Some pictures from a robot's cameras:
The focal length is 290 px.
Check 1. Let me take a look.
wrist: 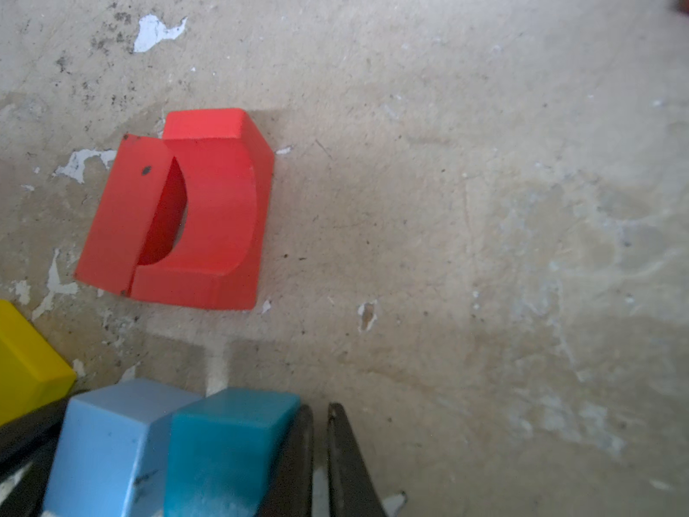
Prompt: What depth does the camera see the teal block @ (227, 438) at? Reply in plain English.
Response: 7 centimetres.

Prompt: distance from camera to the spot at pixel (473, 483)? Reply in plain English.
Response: Roughly 9 centimetres.

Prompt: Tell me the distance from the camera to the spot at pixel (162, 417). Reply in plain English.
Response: Roughly 8 centimetres.

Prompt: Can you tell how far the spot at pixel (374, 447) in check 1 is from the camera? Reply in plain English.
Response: 10 centimetres or so.

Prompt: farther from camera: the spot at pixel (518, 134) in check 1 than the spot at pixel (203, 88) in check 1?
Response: nope

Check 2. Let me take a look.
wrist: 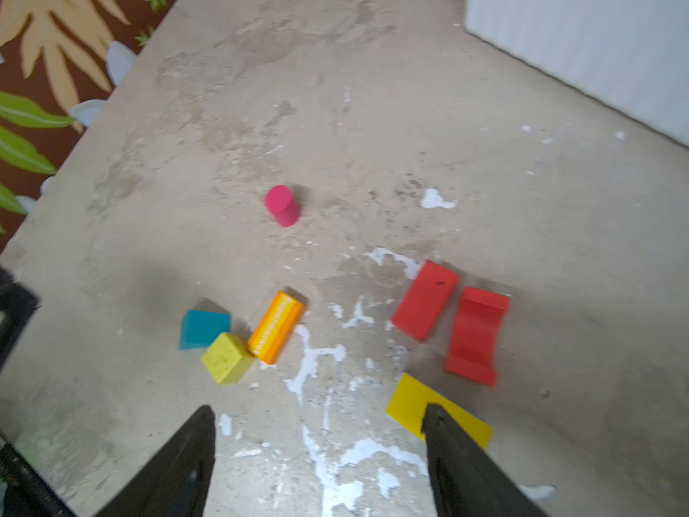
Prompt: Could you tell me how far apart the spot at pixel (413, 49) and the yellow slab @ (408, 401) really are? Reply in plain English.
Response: About 37 centimetres.

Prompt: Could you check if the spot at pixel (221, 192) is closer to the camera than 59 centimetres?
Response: yep

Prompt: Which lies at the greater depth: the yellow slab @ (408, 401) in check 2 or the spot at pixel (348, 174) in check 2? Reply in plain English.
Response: That would be the spot at pixel (348, 174) in check 2.

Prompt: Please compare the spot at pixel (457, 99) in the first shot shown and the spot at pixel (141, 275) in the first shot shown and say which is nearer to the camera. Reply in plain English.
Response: That would be the spot at pixel (141, 275) in the first shot shown.

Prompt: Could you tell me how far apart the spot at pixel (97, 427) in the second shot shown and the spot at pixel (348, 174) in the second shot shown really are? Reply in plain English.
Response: The distance is about 36 centimetres.

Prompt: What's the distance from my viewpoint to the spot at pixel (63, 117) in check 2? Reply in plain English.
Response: 46 centimetres, roughly.

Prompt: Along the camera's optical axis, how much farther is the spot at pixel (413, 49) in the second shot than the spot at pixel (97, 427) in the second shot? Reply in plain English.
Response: Around 9 centimetres deeper.

